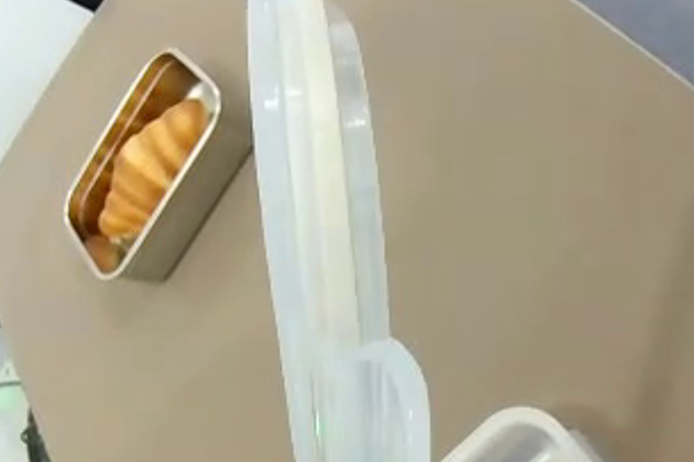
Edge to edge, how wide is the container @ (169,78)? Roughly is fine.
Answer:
19 cm
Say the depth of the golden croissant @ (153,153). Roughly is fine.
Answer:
67 cm
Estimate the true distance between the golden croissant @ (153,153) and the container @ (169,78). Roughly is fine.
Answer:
7 cm
